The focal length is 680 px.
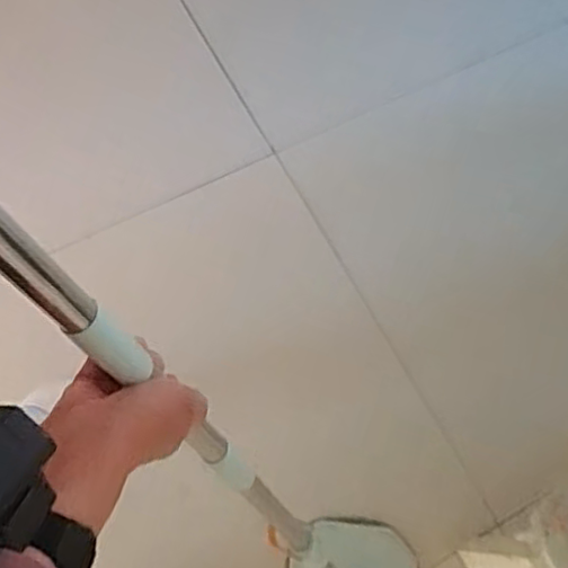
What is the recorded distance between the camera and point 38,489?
0.349 m

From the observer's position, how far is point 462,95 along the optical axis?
1615 millimetres

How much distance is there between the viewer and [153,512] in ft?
3.722

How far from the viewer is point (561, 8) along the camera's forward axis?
62.13 inches

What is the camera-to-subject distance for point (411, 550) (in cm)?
118.7

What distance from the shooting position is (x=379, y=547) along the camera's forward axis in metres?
1.184

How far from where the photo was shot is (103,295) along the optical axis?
1469mm

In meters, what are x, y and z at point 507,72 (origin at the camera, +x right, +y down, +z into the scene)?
(0.542, -0.521, 1.587)

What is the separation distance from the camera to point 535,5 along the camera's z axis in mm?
1618

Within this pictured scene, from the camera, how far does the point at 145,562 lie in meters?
1.142

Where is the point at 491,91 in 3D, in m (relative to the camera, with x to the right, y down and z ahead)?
(0.505, -0.477, 1.603)

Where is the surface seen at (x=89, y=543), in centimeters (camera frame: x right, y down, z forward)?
(-9.8, 12.3, 37.4)

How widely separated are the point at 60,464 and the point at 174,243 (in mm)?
1179
